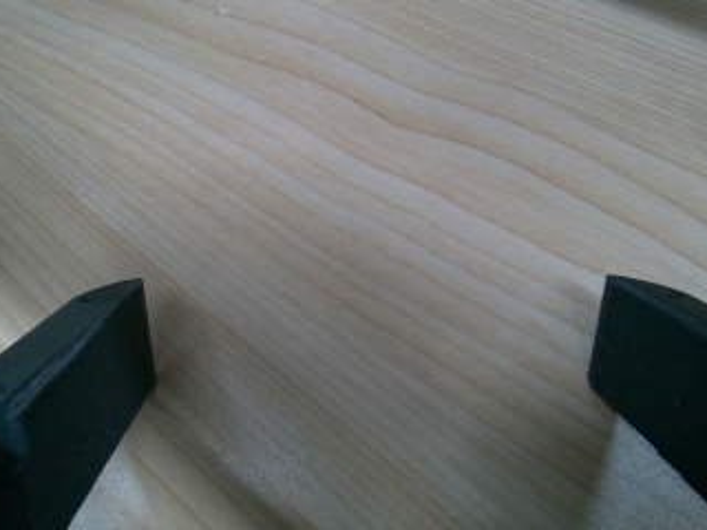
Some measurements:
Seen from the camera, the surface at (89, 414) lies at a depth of 7 cm.
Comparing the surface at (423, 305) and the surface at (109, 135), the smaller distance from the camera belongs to the surface at (423, 305).
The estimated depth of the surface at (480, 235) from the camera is 13 cm.
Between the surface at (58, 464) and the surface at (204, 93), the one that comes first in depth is the surface at (58, 464).
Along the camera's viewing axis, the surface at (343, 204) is 13 cm out.
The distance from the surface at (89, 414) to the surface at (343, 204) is 9 cm.
